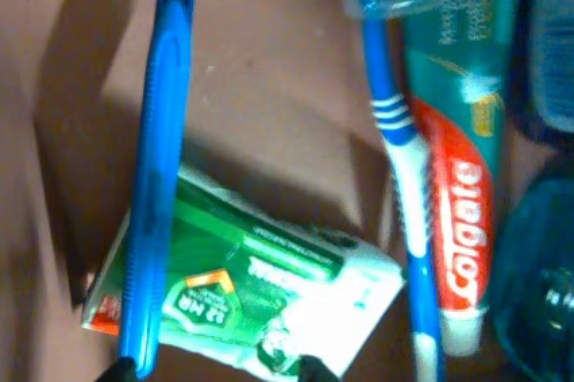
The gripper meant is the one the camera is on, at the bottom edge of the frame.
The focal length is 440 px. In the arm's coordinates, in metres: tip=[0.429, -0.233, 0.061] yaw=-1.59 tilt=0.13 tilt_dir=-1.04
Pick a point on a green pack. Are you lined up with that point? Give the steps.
Green pack: at (281, 290)
Spot straight below the gripper: (206, 300)
Error right in the image ≈ 0.022 m
Error up in the image ≈ 0.001 m
Image right, in the arm's axes = (cos(yaw), sin(yaw)) = (cos(-1.59), sin(-1.59)) = (-0.019, -1.000)
Image up, in the arm's axes = (-sin(yaw), cos(yaw)) = (1.000, -0.019)
Move = error right × image right + error up × image up = 0.022 × (-0.019, -1.000) + 0.001 × (1.000, -0.019) = (0.001, -0.022) m
Goal = tip + move = (0.429, -0.233) + (0.001, -0.022) = (0.430, -0.255) m
Length of the move = √(0.001² + (-0.022)²) = 0.022 m
Lined up (within 0.02 m)? 0.022 ≥ 0.02, so no
